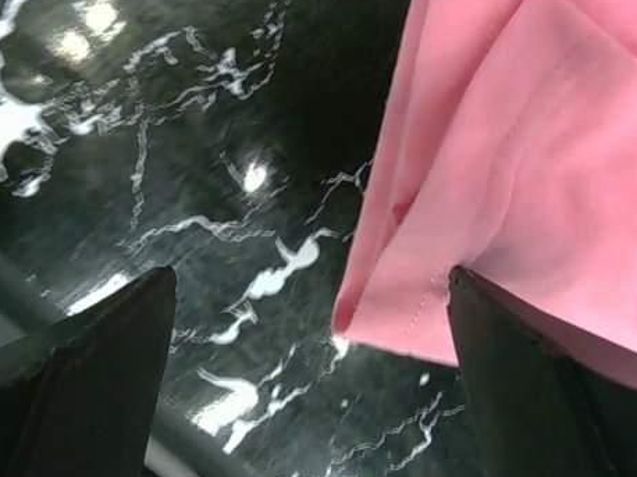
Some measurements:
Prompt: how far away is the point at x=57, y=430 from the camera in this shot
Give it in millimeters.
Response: 83 mm.

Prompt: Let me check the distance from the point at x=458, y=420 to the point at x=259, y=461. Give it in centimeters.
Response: Best guess: 7.8 cm.

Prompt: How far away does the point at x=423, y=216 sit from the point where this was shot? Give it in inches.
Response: Close to 5.6 in.

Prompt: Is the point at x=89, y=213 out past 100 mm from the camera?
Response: yes

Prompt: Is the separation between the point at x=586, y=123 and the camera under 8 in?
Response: yes

